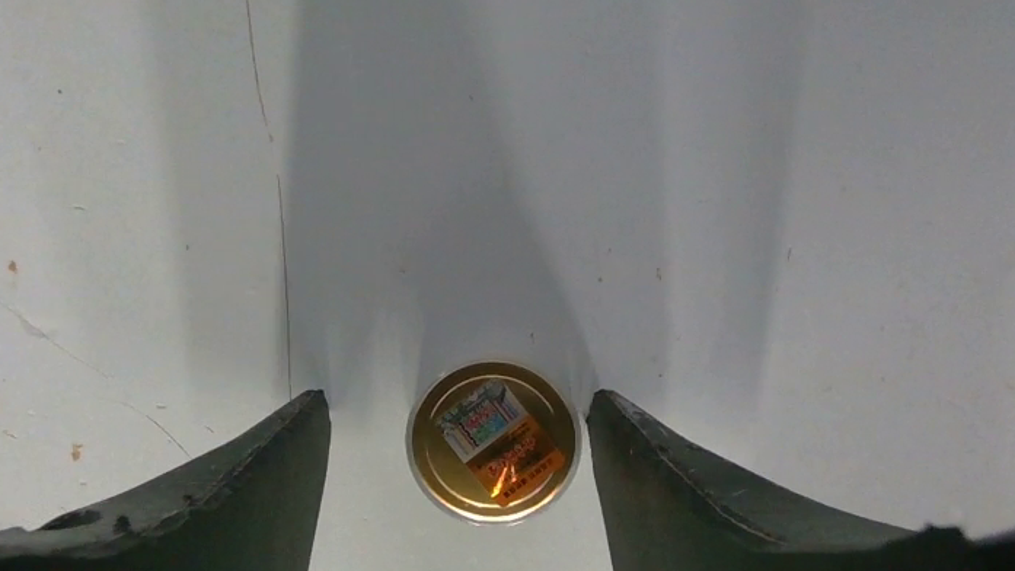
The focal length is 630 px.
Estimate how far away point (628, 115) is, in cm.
14.6
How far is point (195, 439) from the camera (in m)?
0.157
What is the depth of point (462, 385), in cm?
14.0
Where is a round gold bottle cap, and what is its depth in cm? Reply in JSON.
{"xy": [494, 437], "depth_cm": 13.9}
